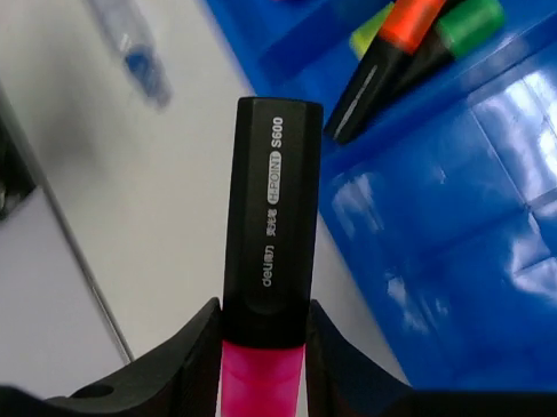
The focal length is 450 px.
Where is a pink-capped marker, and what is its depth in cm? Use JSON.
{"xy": [276, 169], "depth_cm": 12.3}
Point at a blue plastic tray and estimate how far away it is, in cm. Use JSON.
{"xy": [486, 211], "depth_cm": 29.2}
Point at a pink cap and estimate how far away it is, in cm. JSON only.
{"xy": [260, 378], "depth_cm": 13.4}
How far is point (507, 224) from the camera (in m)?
0.289
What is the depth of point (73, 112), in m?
0.429
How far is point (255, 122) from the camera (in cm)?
12.1
